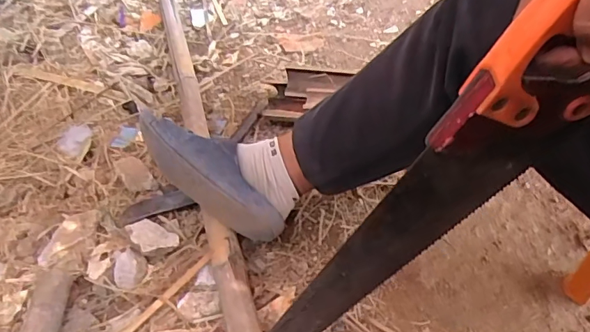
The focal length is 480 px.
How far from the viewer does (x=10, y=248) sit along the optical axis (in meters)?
0.788

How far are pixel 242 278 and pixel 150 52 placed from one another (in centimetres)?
73.0

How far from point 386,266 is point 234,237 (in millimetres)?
306

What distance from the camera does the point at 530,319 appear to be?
65.1cm

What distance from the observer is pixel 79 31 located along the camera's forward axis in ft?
3.932

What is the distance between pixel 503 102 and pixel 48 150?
32.23 inches

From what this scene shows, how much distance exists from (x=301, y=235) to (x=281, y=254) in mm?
49

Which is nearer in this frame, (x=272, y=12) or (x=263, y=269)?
(x=263, y=269)

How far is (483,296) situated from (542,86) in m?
0.435

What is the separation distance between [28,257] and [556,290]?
79.7cm

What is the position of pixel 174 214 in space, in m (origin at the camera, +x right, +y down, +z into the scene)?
(-0.195, 0.080, 0.817)

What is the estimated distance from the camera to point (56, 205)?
840 mm

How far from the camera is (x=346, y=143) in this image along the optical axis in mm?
618

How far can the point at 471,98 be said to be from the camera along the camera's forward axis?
1.066ft

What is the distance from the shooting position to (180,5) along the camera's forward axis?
1364 millimetres

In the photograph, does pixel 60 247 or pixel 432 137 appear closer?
pixel 432 137

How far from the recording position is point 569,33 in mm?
292

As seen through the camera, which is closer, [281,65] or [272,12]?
[281,65]

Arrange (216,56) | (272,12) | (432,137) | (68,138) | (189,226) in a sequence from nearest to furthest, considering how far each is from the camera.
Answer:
(432,137) < (189,226) < (68,138) < (216,56) < (272,12)

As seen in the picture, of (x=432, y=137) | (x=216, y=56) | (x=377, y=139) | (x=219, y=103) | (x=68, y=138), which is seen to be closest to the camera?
(x=432, y=137)

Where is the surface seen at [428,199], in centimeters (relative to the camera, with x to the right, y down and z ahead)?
(11.2, 2.8, 38.9)

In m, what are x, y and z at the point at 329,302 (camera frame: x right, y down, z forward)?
(0.034, 0.130, 0.458)

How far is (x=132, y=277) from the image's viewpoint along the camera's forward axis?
2.406 feet
